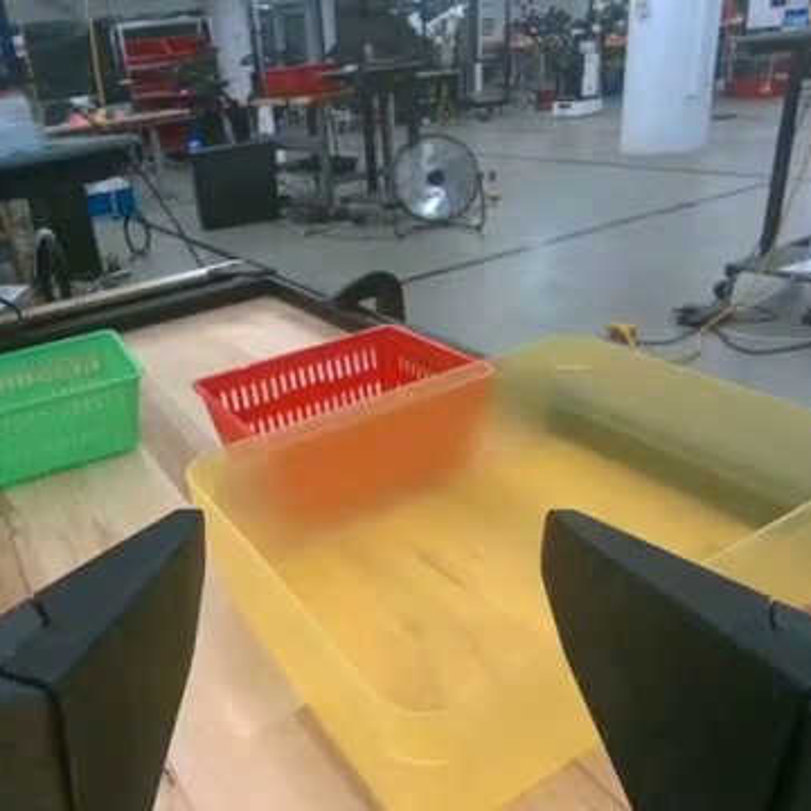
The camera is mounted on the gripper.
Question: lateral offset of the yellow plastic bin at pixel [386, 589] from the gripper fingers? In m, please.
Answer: It comes to 0.027 m right.

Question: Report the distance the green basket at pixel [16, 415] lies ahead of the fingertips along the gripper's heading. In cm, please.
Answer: I'd say 33.4 cm.

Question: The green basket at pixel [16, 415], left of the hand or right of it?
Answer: My answer: left.

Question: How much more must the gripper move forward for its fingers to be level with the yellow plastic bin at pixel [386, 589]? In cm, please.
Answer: Estimated 20.1 cm.

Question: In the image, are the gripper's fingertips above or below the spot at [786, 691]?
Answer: In the image, the gripper's fingertips are above the spot at [786, 691].

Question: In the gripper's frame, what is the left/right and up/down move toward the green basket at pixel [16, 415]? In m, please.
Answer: Move 0.194 m left and 0.109 m down.

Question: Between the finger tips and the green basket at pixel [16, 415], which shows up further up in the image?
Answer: In the image, the green basket at pixel [16, 415] appears further up.

